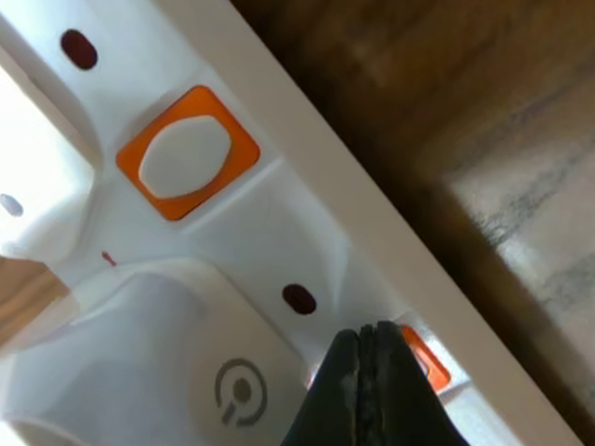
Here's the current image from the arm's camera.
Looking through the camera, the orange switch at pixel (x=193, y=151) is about 90 millimeters away.
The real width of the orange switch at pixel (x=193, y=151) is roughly 16 millimeters.
